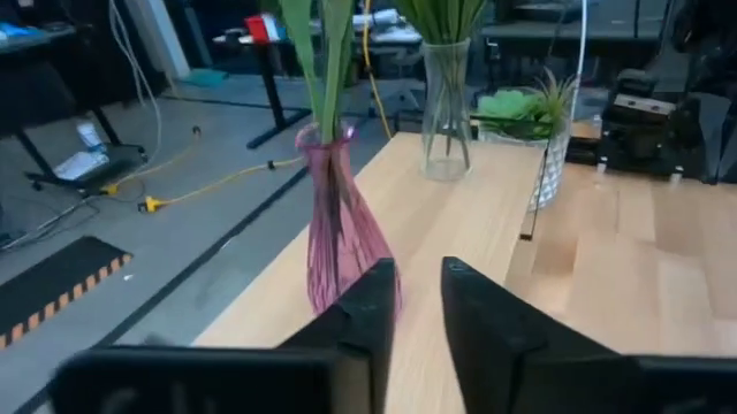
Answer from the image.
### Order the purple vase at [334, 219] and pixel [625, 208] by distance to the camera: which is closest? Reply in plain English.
Of the purple vase at [334, 219] and pixel [625, 208], the shallower in depth is the purple vase at [334, 219].

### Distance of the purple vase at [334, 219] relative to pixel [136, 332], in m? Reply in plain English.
The distance separating pixel [136, 332] and the purple vase at [334, 219] is roughly 1.74 metres.

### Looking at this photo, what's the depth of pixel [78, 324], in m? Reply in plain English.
Pixel [78, 324] has a depth from the camera of 1.63 metres.

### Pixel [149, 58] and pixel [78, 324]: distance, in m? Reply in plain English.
The segment joining pixel [149, 58] and pixel [78, 324] has a length of 2.98 metres.

